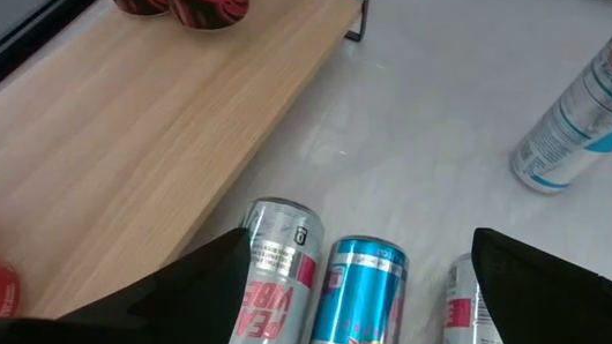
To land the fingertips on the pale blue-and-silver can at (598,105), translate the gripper 6 in right, 1 in up and 5 in forward.
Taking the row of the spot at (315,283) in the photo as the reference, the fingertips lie above it.
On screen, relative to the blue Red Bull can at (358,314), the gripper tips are higher.
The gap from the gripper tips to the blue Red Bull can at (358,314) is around 5 in.
